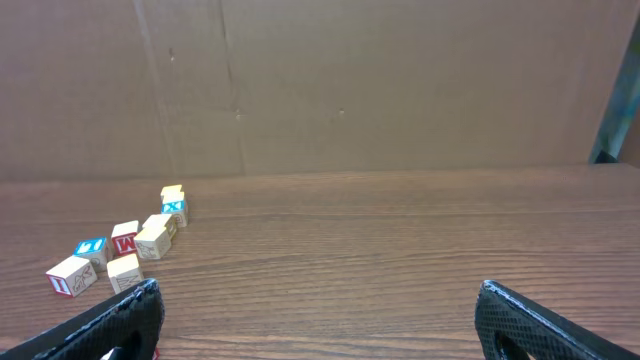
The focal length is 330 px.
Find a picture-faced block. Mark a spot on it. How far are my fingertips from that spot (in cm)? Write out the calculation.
Where the fingertips would meet: at (316, 297), depth ≈ 9.5 cm
Picture-faced block: at (92, 249), depth ≈ 38.9 cm
Ahead = object depth - fingertip depth = 38.9 - 9.5 = 29.4 cm
Right of the fingertips ≈ -27.2 cm
Down from the fingertips ≈ 5.1 cm
Distance = √(ahead² + right² + down²) = √(29.4² + (-27.2)² + 5.1²) = 40.4 cm
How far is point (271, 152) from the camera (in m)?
0.63
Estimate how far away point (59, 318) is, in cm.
33.4
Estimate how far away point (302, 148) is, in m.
0.62
